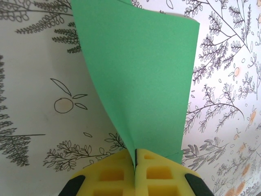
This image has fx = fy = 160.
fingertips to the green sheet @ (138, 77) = 2in.
